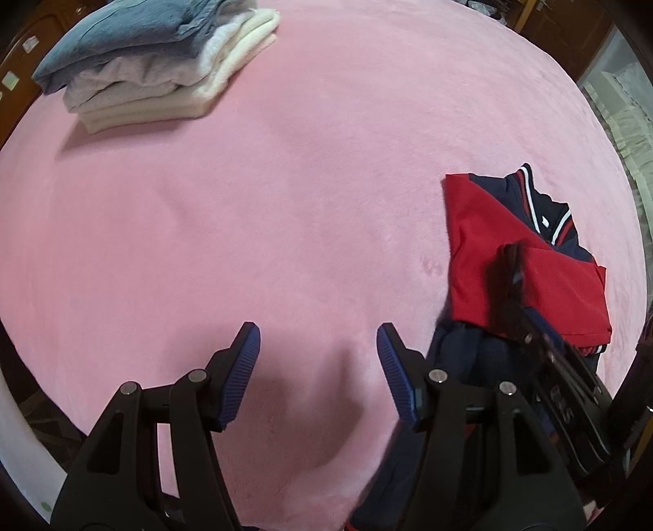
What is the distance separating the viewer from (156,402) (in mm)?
62

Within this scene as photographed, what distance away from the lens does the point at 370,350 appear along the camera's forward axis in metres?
0.178

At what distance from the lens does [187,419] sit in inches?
2.13

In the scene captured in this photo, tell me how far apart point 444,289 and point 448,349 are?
5.1cm

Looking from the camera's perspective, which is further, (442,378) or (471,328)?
(471,328)

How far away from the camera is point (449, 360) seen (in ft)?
0.472

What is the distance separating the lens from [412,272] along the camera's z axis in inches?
7.40

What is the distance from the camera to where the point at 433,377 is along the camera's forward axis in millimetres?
75

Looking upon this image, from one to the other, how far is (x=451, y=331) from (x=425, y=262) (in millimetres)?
59

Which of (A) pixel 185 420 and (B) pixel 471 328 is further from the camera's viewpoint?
(B) pixel 471 328

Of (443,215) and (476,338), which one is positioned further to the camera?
(443,215)

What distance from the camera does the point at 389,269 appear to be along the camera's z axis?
0.624 ft

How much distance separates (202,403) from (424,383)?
7.4cm

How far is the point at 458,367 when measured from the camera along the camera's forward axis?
0.453ft

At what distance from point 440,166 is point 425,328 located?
0.521 ft

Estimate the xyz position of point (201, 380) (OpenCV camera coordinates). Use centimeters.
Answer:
(-4.1, 4.0, 7.3)

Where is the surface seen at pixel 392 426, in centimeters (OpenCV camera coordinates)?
(5.7, 13.0, 16.5)
